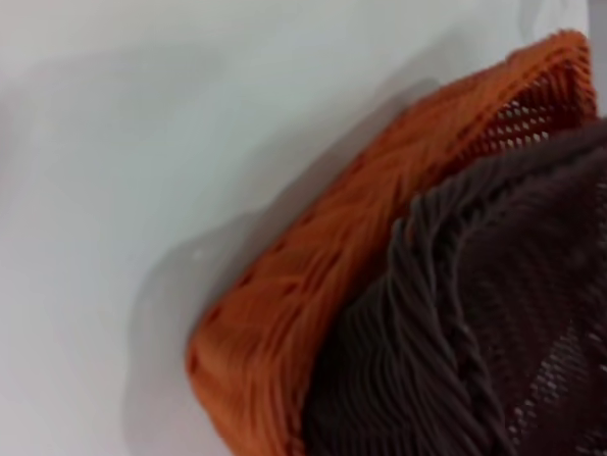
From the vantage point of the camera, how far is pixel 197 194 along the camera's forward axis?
0.22 m

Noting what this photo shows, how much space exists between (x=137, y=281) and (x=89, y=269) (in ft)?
0.06

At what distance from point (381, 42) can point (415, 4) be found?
0.04 metres

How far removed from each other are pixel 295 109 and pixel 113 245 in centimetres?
9.6

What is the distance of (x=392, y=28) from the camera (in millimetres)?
296

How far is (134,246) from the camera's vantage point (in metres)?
0.21

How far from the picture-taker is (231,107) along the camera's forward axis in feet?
0.75

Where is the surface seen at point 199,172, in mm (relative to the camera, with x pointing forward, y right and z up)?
(221, -37, 20)

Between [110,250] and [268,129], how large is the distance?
8.0 centimetres

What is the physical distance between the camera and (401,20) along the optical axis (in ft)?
0.99

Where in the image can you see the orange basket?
(319, 288)

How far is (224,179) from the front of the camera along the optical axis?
231 mm

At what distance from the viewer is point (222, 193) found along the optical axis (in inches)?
9.10

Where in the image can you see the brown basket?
(493, 338)

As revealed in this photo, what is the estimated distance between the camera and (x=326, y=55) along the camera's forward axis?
26.4 cm

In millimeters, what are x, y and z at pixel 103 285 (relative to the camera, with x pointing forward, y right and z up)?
(200, -64, -18)
